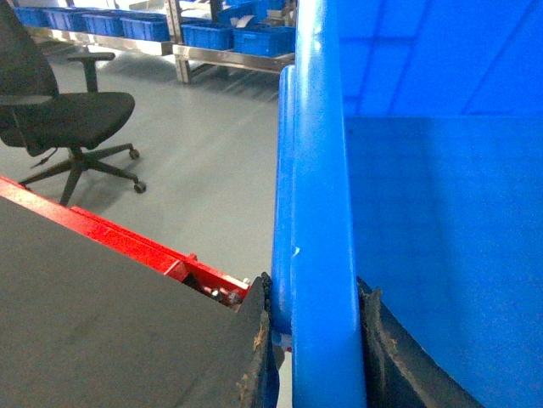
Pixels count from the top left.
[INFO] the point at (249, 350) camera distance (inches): 2.8
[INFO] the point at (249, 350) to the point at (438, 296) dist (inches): 8.1
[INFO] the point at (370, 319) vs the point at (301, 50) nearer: point at (370, 319)
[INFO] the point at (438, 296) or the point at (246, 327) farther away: point at (438, 296)
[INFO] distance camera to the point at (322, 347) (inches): 2.9
